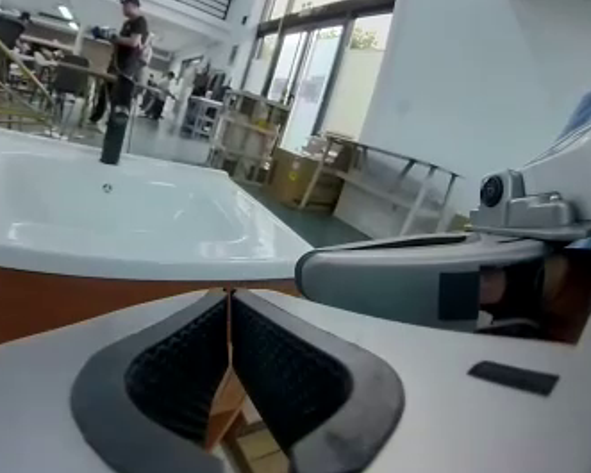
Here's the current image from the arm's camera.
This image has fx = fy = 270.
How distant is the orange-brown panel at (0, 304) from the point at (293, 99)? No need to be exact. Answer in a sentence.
From the point at (293, 99) to the orange-brown panel at (0, 304) it is 4.4 m.
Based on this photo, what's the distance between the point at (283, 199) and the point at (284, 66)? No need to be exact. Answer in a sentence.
The straight-line distance between the point at (283, 199) and the point at (284, 66) is 2.9 m.
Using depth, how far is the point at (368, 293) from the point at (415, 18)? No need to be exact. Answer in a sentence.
The distance separating the point at (368, 293) and the point at (415, 18) is roughly 3.2 m.
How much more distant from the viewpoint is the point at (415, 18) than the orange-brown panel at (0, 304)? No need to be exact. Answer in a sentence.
The depth gap between the orange-brown panel at (0, 304) and the farther point at (415, 18) is 2.0 m.
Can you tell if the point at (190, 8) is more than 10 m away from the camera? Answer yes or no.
No
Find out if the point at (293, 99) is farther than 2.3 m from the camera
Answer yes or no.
Yes
